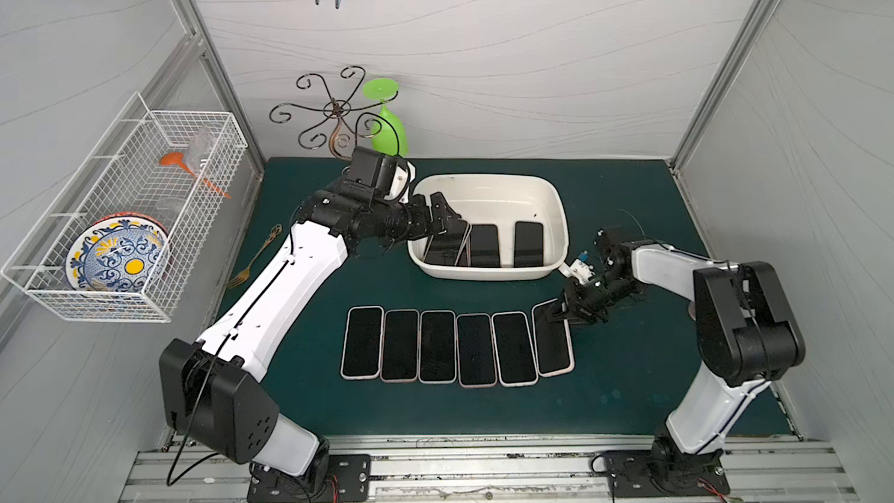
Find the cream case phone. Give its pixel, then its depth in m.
(512, 337), 0.904 m
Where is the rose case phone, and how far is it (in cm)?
(401, 330), 92.0 cm
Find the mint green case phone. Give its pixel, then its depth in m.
(437, 348), 0.890 m
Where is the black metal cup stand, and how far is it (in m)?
(310, 138), 0.827 m
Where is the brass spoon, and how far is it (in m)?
(240, 277), 0.997 m
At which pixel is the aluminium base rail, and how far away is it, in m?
(404, 472), 0.763 m
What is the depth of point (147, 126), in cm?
76.1
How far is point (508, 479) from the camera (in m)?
0.760
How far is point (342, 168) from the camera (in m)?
1.007
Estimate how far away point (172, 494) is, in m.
0.738
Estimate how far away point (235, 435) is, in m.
0.419
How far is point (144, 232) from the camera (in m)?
0.633
